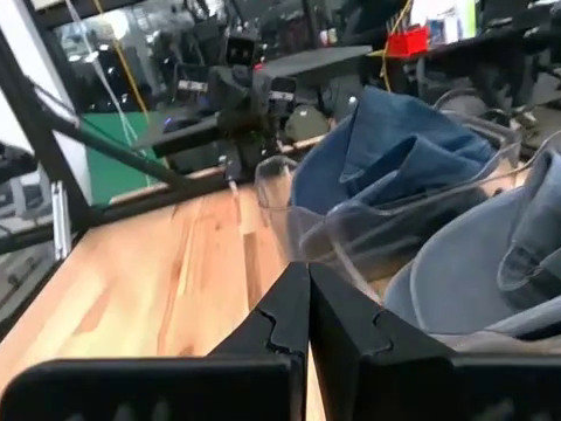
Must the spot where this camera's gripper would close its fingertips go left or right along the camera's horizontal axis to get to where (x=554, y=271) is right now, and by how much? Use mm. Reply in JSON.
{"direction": "right", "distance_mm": 152}

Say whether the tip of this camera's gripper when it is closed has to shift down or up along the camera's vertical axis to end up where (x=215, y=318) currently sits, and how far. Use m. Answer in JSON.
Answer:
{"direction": "down", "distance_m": 0.097}

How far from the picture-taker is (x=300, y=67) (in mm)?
1250

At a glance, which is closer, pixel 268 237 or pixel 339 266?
pixel 339 266

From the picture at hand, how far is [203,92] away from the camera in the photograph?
0.565m

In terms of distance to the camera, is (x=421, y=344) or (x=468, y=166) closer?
(x=421, y=344)

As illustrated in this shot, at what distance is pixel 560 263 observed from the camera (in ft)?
0.719

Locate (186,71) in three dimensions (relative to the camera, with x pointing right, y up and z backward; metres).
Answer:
(-0.137, 0.201, -0.550)

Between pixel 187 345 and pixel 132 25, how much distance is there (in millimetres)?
3835

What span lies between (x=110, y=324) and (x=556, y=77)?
469.3 centimetres

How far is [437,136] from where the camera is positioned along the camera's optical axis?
1.423 feet

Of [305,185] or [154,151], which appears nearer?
[305,185]

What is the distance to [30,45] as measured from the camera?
3.239 m

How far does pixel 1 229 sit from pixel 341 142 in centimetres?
79.2

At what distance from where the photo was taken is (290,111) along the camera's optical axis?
1.983 ft

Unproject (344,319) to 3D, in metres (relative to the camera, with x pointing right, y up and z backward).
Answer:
(0.012, -0.020, -0.070)

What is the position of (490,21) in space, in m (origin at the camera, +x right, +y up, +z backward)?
(1.374, 1.237, -2.489)

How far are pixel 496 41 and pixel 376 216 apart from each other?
2.623 meters

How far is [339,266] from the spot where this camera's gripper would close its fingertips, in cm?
26.6

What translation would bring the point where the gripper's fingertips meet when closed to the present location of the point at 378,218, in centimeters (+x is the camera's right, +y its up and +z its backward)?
(7.8, 1.2, -23.2)

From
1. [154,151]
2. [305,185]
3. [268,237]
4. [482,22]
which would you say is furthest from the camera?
[482,22]

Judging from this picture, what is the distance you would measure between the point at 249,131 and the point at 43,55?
11.668ft

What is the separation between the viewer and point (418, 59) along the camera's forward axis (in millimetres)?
2346

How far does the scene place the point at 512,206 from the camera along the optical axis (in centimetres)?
31.1

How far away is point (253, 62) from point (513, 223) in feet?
1.418

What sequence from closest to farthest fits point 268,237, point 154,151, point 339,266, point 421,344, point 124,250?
point 421,344, point 339,266, point 268,237, point 124,250, point 154,151

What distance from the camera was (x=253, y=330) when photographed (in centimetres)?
6.6
